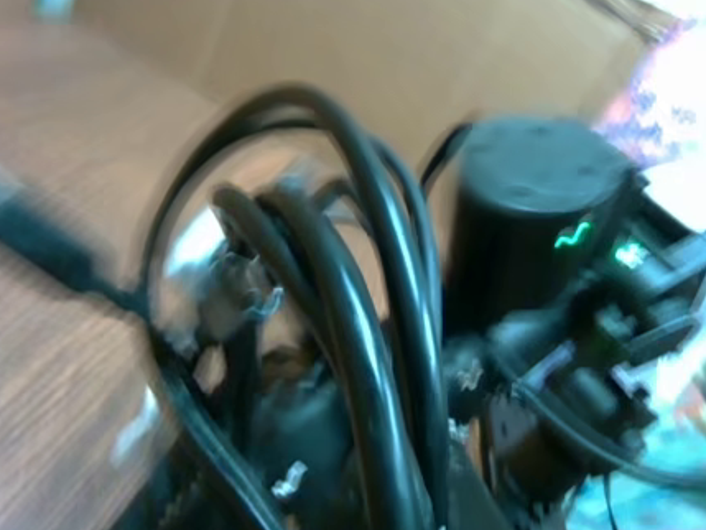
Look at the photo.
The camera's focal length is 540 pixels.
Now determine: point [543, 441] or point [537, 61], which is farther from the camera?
point [537, 61]

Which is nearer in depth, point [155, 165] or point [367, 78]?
point [155, 165]

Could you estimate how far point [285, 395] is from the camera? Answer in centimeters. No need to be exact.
16

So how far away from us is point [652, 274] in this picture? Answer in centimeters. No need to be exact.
23

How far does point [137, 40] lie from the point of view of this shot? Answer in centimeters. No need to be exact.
90

